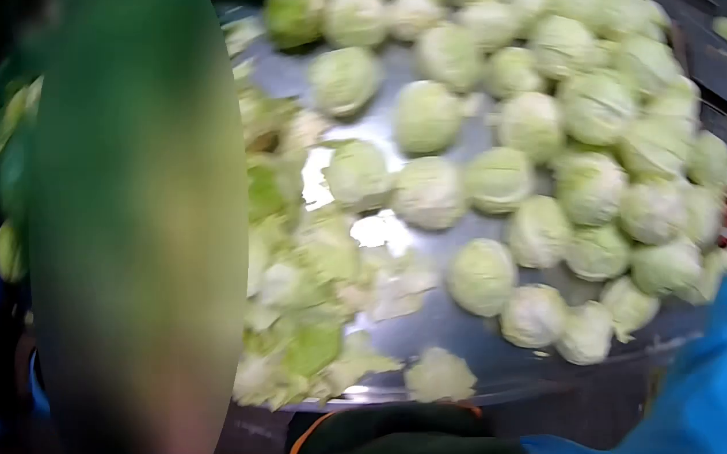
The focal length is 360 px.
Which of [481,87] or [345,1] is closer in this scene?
[345,1]

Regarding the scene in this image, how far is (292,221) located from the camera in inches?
19.61

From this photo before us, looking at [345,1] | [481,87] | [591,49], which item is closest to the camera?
[591,49]

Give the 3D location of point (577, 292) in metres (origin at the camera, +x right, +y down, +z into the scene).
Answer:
(0.380, 0.127, 0.550)

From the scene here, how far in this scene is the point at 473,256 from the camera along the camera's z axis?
0.455 meters

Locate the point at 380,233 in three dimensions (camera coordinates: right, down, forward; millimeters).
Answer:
(27, 9, 555)

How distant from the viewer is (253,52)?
57.5 cm

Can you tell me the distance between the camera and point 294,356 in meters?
0.510

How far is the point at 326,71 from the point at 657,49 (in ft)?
1.972

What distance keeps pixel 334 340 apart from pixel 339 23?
0.489 meters

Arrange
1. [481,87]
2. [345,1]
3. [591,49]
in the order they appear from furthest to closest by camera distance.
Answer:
1. [481,87]
2. [345,1]
3. [591,49]

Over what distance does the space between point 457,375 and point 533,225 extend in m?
0.251

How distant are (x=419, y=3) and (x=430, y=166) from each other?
0.985 feet

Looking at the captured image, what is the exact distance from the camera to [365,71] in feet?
1.688

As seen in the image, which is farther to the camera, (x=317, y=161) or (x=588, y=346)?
(x=317, y=161)

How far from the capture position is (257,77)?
55.9 cm

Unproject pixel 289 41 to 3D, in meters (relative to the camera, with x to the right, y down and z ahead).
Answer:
(-0.138, -0.303, 0.532)

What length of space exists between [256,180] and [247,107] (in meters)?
0.107

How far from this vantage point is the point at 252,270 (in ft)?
1.506

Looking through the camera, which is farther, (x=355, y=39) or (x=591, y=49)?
(x=355, y=39)

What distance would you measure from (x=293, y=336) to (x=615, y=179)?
0.508 m

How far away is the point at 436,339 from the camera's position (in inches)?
20.59

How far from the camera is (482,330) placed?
51.5 cm
